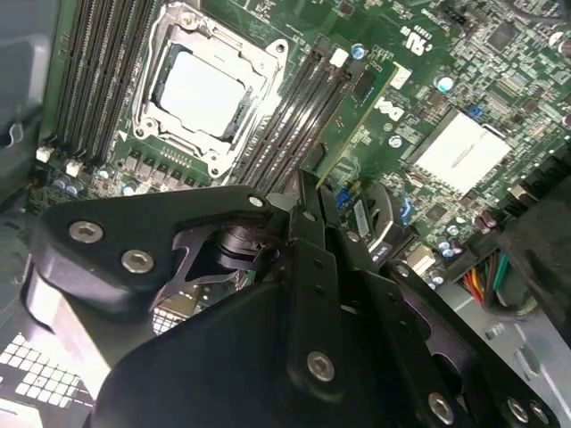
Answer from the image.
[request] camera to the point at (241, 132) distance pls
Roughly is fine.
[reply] Maybe 23 cm.
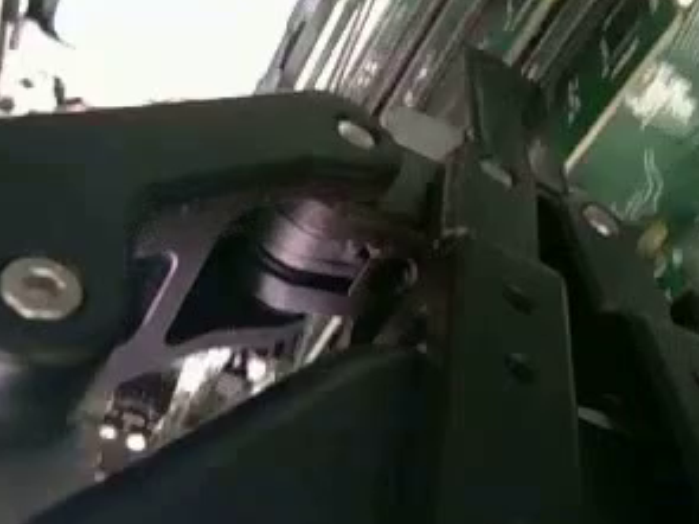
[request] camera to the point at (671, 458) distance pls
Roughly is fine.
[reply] Maybe 8 cm.
